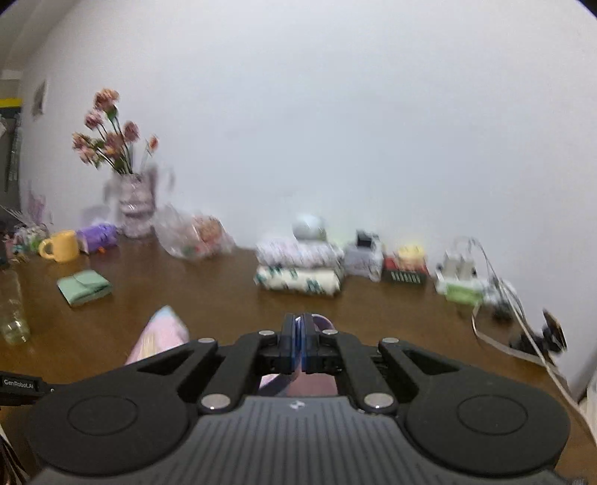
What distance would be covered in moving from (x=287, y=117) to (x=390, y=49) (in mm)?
335

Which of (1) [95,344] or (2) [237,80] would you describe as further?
(2) [237,80]

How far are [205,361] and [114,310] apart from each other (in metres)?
0.462

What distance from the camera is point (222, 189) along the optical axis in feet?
2.645

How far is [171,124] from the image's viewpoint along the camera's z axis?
790 mm

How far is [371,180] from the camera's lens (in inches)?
26.28

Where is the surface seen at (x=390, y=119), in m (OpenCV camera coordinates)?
(0.222, -0.331, 0.598)

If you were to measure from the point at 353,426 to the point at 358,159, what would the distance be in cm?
68.5

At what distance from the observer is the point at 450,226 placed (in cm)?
62.6

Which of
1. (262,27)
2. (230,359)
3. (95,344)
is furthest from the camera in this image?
(262,27)

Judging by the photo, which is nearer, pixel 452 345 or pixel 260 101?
pixel 452 345

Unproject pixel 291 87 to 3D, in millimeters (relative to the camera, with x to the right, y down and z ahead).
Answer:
(-23, -445, 646)

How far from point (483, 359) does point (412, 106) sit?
0.572 meters

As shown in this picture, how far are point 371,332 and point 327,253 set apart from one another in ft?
0.572

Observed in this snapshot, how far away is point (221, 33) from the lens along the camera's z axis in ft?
2.099

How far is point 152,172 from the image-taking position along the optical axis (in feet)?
2.846

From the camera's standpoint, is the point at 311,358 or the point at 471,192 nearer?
the point at 311,358

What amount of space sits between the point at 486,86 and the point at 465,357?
24.69 inches

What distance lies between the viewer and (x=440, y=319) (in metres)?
0.443

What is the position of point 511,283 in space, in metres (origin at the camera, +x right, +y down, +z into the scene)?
(0.577, 0.080, 0.592)

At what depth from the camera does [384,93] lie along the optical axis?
0.580 m

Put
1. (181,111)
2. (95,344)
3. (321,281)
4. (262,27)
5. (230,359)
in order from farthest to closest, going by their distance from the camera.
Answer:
(181,111) > (262,27) > (321,281) > (95,344) > (230,359)

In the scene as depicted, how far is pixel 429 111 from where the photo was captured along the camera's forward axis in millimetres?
558
